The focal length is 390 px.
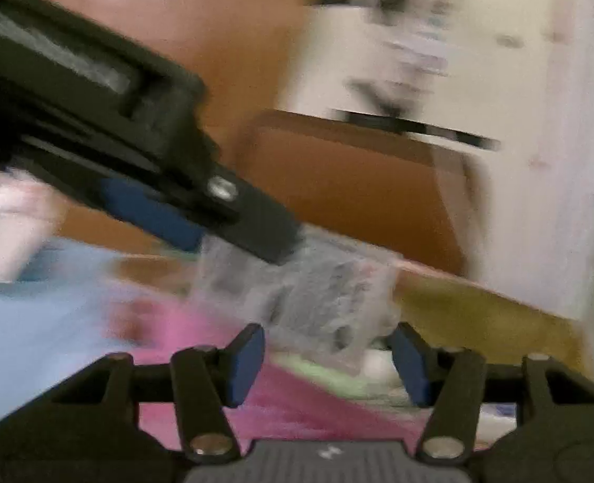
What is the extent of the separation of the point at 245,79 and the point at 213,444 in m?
0.52

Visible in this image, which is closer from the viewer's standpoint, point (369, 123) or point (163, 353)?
point (163, 353)

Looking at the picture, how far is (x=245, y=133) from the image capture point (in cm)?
52.1

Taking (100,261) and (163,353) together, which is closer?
(163,353)

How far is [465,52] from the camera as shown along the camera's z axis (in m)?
0.50

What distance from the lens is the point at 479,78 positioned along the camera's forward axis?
505 mm

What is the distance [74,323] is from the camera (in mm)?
290

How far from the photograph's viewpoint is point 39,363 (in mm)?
224

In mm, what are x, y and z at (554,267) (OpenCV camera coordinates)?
(398, 41, 513)

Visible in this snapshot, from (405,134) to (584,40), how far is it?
14.46 inches

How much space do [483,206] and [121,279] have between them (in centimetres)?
48.8

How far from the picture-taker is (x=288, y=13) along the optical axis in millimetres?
474

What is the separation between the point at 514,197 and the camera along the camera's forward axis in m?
0.54

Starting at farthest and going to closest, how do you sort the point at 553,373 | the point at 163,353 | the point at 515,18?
the point at 515,18 > the point at 163,353 > the point at 553,373

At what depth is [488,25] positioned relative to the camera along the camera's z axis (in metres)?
0.49

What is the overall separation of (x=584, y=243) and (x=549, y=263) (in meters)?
0.07

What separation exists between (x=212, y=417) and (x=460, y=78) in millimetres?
579

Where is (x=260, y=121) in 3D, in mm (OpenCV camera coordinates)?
(-51, -162, 513)

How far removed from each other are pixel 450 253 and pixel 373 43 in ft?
1.05

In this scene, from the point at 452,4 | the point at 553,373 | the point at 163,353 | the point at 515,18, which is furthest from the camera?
the point at 515,18

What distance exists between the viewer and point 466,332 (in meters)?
0.42

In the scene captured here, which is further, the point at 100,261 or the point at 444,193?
the point at 444,193

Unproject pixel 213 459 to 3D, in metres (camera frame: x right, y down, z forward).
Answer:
(-0.014, 0.034, 0.054)
